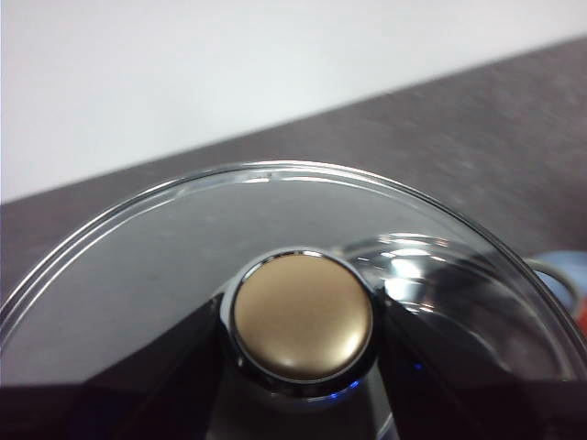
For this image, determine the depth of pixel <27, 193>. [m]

Roughly 0.709 m.

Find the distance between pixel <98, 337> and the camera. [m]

Pixel <98, 337> sits about 0.156 m away.

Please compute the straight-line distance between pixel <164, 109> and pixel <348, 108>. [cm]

Somewhere around 37.1 cm.

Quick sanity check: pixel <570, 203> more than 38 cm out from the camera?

Yes.

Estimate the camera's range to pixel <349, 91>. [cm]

About 81.1 cm from the camera.

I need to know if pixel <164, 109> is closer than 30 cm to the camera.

No.

